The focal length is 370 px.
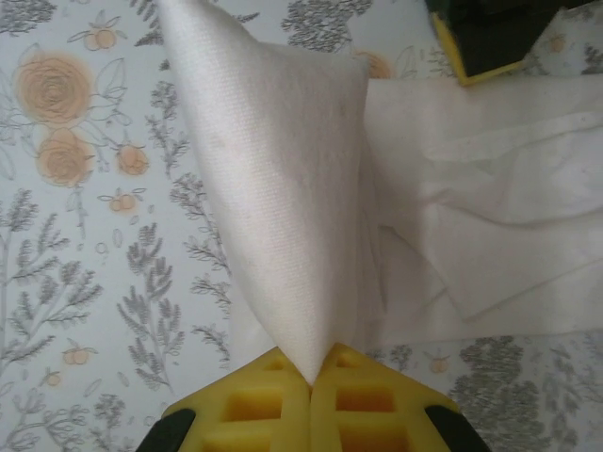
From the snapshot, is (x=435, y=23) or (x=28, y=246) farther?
(x=435, y=23)

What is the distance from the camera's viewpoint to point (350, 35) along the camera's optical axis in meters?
0.25

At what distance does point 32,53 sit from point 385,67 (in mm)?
219

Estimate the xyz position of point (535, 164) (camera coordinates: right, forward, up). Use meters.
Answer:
(0.183, 0.288, 0.049)

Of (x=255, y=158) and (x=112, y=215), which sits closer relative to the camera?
(x=255, y=158)

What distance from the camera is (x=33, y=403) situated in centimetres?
22.2

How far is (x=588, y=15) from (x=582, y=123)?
0.08 metres

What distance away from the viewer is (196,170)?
23.4cm

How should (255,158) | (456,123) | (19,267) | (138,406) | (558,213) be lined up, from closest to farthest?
(255,158), (19,267), (138,406), (456,123), (558,213)

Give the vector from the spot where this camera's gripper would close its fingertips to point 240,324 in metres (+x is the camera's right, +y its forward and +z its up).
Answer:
(-0.044, 0.152, -0.030)

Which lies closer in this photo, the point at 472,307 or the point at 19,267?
the point at 19,267

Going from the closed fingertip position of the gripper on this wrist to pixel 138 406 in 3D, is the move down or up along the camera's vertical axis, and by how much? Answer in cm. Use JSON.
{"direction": "down", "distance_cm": 8.1}

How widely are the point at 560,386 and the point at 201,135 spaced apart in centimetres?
37.2

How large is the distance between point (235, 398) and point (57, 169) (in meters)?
0.21

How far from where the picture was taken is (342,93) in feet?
0.29

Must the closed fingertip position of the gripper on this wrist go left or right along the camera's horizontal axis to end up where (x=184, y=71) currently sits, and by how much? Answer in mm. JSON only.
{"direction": "left", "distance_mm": 23}

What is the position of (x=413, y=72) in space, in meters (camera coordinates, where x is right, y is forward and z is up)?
(0.078, 0.261, 0.109)

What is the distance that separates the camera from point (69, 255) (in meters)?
0.22

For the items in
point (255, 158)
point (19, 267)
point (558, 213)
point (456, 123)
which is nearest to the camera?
point (255, 158)

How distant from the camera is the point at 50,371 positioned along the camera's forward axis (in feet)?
0.73

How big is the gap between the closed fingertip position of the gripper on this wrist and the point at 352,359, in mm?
16

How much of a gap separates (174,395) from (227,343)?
1.89 inches

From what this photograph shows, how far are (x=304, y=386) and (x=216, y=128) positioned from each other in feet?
0.17

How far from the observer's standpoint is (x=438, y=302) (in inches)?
10.95

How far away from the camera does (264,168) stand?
0.07 m

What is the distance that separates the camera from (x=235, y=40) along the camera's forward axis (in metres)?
0.07

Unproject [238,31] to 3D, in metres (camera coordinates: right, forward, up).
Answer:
(-0.012, 0.067, 0.036)
